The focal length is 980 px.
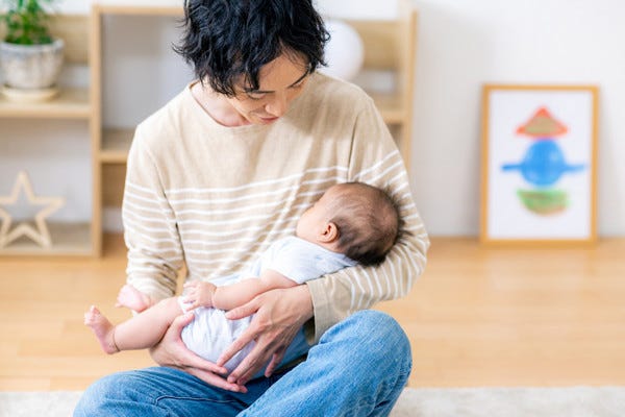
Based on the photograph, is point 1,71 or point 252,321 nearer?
point 252,321

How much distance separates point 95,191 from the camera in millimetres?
3109

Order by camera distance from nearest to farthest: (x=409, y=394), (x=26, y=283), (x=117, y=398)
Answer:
(x=117, y=398) → (x=409, y=394) → (x=26, y=283)

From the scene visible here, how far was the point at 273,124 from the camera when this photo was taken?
1806mm

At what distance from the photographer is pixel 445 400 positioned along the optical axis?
2326 mm

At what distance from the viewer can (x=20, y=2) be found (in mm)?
2945

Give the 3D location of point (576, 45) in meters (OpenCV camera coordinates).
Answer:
(0.91, -0.56, 3.37)

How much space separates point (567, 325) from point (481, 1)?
1149mm

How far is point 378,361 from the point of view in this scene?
1.59m

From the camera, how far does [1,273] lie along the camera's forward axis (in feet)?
9.94

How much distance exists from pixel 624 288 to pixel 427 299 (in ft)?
2.13

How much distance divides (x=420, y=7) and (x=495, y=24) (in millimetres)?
272

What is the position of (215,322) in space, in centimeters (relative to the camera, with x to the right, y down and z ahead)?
(-17, 20, 172)

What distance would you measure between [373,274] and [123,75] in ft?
5.66

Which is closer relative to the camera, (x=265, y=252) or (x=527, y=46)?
(x=265, y=252)

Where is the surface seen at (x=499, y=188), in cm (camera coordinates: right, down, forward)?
(65, -7, 342)

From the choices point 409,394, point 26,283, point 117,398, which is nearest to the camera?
point 117,398

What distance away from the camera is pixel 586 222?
11.3 ft

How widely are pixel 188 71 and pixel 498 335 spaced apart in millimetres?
1335

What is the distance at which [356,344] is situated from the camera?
5.23 feet

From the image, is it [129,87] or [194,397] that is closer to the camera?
[194,397]

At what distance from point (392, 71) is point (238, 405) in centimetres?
180

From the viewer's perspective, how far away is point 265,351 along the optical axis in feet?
5.58
